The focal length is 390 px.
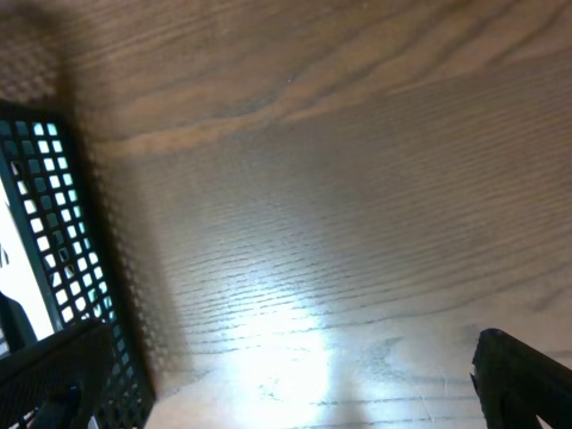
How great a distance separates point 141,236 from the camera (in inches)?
12.29

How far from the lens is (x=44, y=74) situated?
0.967 feet

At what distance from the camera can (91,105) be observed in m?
0.295

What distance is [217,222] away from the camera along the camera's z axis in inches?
11.84

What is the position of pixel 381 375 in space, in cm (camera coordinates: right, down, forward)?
(7.7, 13.0, 30.9)

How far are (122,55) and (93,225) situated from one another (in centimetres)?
13.1

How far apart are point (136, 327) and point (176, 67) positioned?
214mm

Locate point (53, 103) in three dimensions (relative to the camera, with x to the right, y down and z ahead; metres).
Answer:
(-0.180, -0.086, 0.299)

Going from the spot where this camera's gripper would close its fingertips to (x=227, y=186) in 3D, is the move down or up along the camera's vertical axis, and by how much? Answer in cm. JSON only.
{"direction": "up", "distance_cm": 5.6}

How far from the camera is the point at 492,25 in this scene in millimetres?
247

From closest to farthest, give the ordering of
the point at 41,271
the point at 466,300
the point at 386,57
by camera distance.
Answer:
the point at 41,271, the point at 386,57, the point at 466,300

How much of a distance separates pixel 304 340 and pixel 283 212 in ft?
0.348

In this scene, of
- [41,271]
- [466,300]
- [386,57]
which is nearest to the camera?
[41,271]

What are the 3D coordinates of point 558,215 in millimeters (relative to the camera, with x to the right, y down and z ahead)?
(190, 0, 265)

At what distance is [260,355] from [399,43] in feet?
0.850

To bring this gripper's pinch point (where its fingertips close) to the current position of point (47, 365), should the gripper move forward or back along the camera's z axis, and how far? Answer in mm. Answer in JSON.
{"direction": "back", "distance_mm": 20}

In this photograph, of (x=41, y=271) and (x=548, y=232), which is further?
(x=548, y=232)

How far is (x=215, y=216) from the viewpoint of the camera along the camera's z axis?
30.0 cm

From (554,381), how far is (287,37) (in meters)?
0.254

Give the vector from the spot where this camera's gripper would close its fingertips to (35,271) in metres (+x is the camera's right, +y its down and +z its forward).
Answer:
(-0.150, -0.001, 0.135)

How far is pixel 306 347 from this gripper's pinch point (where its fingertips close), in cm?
23.1

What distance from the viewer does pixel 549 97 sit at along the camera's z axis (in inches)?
9.88

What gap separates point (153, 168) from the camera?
0.299 meters

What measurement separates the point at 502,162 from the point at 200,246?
0.229 metres

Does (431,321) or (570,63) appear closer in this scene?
(570,63)

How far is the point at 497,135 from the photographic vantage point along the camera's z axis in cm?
26.0
